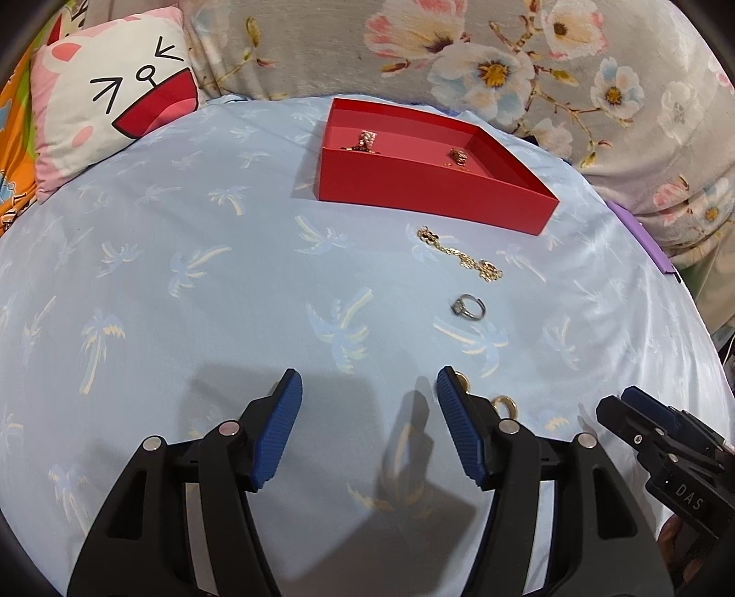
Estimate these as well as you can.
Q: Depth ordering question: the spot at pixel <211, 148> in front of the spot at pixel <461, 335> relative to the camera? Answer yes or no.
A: no
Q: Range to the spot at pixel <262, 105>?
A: approx. 14.8 inches
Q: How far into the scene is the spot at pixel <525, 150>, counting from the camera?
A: approx. 16.7 inches
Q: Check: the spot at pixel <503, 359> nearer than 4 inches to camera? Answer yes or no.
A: no
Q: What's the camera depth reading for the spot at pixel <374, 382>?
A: approx. 5.2 inches
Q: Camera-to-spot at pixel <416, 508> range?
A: approx. 3.7 inches
